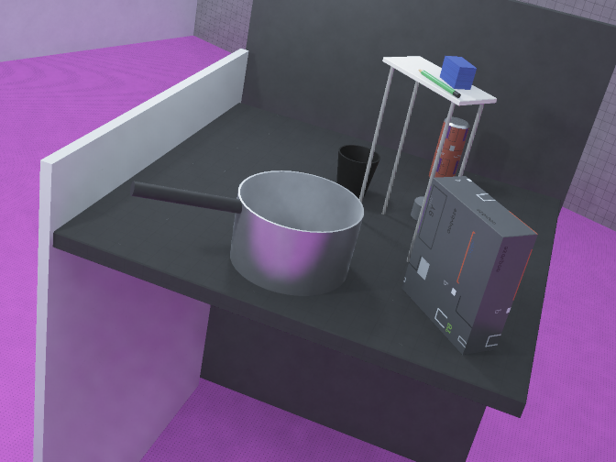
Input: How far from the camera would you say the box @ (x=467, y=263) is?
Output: Roughly 117 centimetres.
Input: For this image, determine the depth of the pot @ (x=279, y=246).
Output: Roughly 121 centimetres.
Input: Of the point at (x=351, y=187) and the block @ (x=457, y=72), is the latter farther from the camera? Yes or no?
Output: No.
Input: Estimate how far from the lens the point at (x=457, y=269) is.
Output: Roughly 119 centimetres.
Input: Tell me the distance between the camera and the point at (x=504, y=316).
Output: Roughly 119 centimetres.
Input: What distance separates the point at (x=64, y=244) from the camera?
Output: Roughly 129 centimetres.
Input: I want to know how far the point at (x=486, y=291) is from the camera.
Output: Roughly 114 centimetres.
